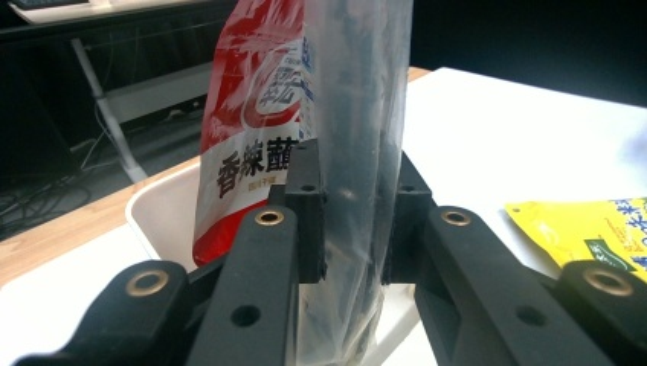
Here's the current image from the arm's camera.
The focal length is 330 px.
[request] For the red snack packet at pixel (x=252, y=130) and the spot at pixel (x=174, y=121), which is farther from the camera?
[reply] The spot at pixel (x=174, y=121).
[request] How far back from the lens is the tub at pixel (x=156, y=212), in centimeters?
[reply] 22.3 centimetres.
[request] Which is the more distant of the spot at pixel (x=505, y=26) and the spot at pixel (x=70, y=260)?
[reply] The spot at pixel (x=505, y=26).
[request] Which is the closer of the two, the spot at pixel (x=510, y=307) or the spot at pixel (x=148, y=89)?
[reply] The spot at pixel (x=510, y=307).
